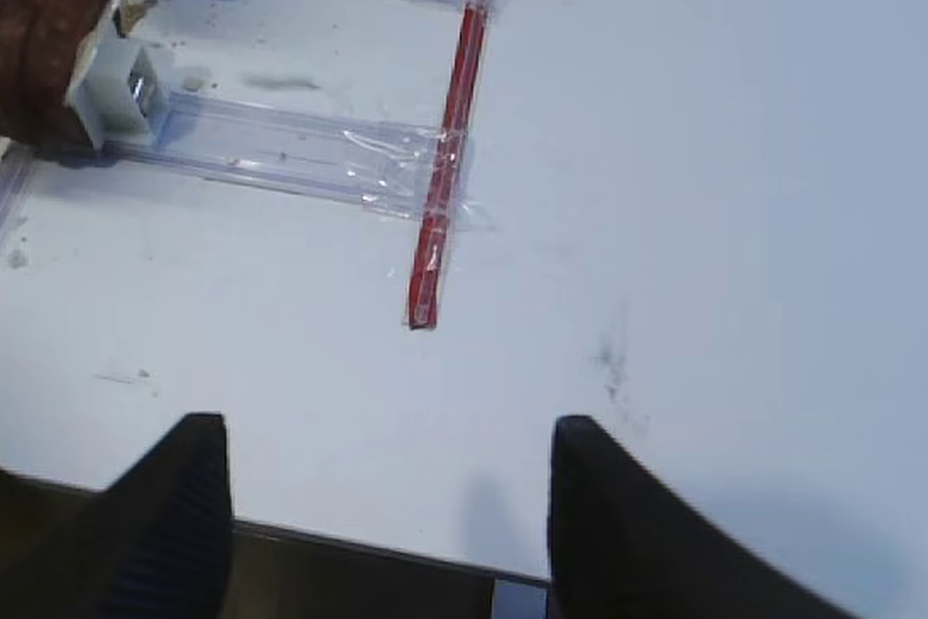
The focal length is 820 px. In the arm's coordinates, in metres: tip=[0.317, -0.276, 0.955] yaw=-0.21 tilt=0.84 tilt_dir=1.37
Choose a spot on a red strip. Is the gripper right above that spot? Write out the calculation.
Red strip: at (438, 220)
Going straight down, the gripper lands at: (389, 577)
Gap right in the picture ≈ 0.018 m
Gap up in the picture ≈ 0.130 m
Picture right, in the arm's axes = (cos(yaw), sin(yaw)) = (cos(-0.21), sin(-0.21)) = (0.978, -0.208)
Picture up, in the arm's axes = (-sin(yaw), cos(yaw)) = (0.208, 0.978)
Move = gap right · picture right + gap up · picture up = 0.018 · (0.978, -0.208) + 0.130 · (0.208, 0.978) = (0.045, 0.123) m
New position = tip + move = (0.317, -0.276) + (0.045, 0.123) = (0.362, -0.153) m
Distance to move = √(0.045² + 0.123²) = 0.131 m
Lined up (within 0.02 m)? 0.131 ≥ 0.02, so no
